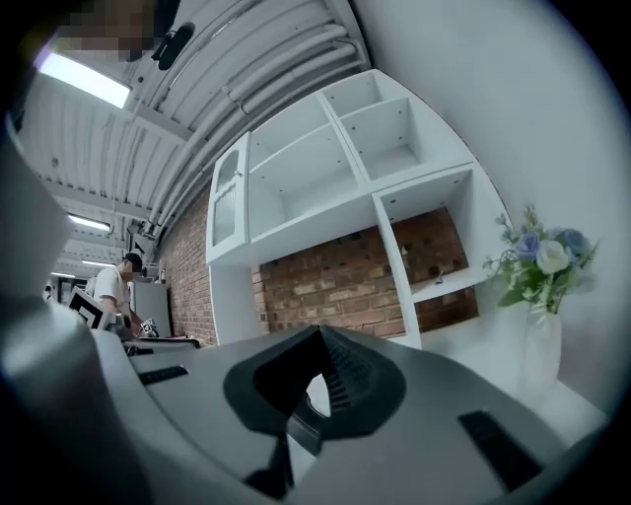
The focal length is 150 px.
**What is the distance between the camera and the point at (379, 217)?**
About 334 millimetres.

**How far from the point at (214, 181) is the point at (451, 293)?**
About 1200 millimetres.

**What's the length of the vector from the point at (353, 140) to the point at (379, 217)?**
About 378 millimetres.

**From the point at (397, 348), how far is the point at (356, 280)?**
About 553 millimetres.

